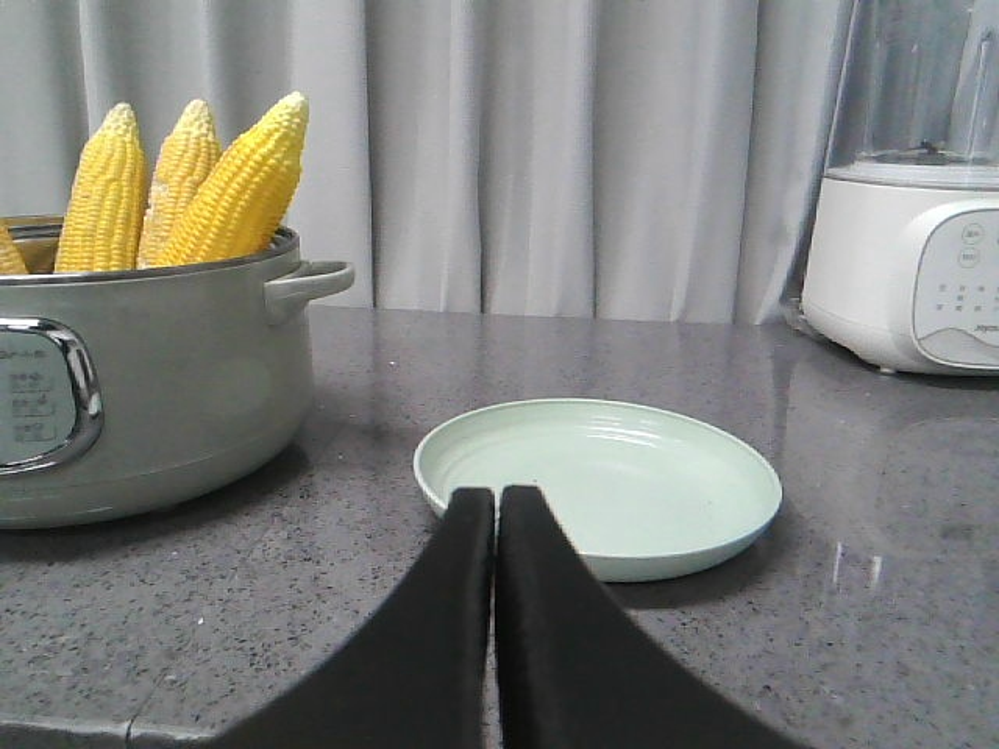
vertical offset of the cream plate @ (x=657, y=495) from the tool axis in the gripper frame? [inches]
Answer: Move the gripper 6.4 in down.
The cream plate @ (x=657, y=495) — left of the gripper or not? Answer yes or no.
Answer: No.
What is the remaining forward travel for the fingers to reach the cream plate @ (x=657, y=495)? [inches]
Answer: 10.8 in from the fingertips.
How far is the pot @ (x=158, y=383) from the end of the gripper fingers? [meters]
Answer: 0.301 m from the fingertips.
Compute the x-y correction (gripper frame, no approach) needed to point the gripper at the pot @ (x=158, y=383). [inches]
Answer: Move the gripper 6.3 in left and 3.1 in down.
